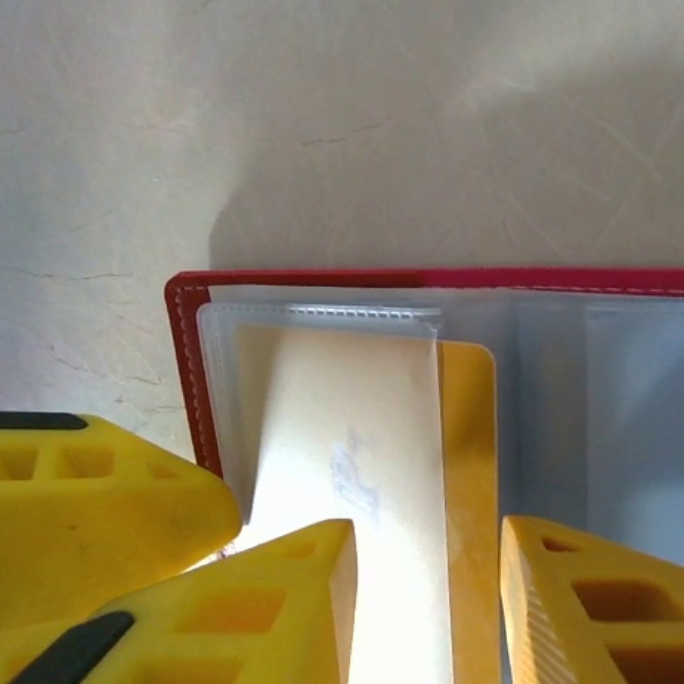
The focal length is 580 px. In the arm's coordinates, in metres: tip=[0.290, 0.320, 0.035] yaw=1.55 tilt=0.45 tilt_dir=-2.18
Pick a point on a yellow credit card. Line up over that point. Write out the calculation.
Yellow credit card: at (470, 464)
Where the gripper would land: (441, 528)
Offset right in the picture ≈ 0.006 m
Offset up in the picture ≈ 0.013 m
Picture right, in the arm's axes = (cos(yaw), sin(yaw)) = (cos(1.55), sin(1.55)) = (0.021, 1.000)
Picture up, in the arm's axes = (-sin(yaw), cos(yaw)) = (-1.000, 0.021)
Move = offset right · picture right + offset up · picture up = 0.006 · (0.021, 1.000) + 0.013 · (-1.000, 0.021) = (-0.013, 0.006) m
Target = tip + move = (0.290, 0.320) + (-0.013, 0.006) = (0.277, 0.326) m
Length of the move = √((-0.013)² + 0.006²) = 0.014 m
Lined up to begin with (within 0.02 m)? 0.014 < 0.02, so yes
